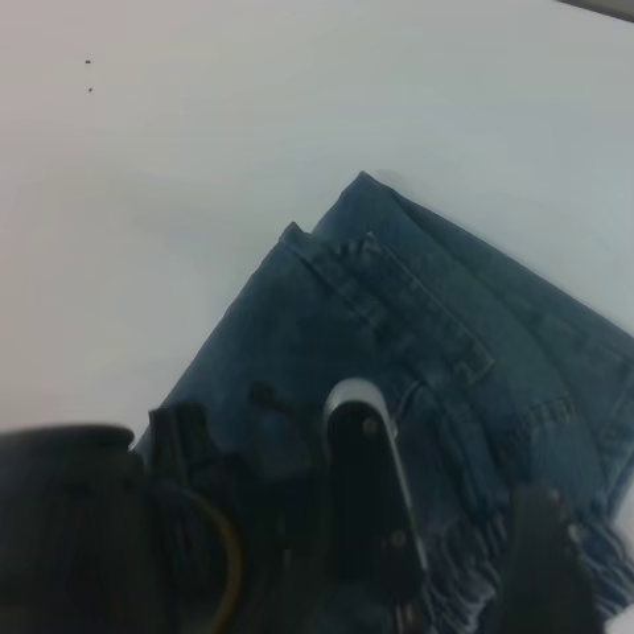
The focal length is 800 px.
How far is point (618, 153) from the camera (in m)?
0.47
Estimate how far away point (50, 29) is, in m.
0.64
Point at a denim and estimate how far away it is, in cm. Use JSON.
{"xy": [511, 388], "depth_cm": 42.0}
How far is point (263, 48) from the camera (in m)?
0.57
